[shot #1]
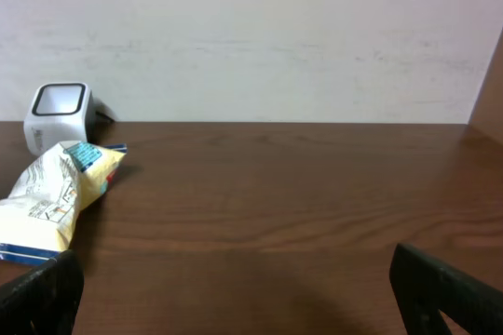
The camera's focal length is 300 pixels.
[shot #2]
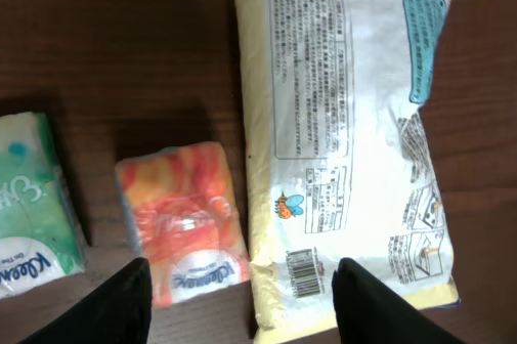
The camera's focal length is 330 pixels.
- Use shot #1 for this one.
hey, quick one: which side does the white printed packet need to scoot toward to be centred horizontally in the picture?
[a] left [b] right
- b
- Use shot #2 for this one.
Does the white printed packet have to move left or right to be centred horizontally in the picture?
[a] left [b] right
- a
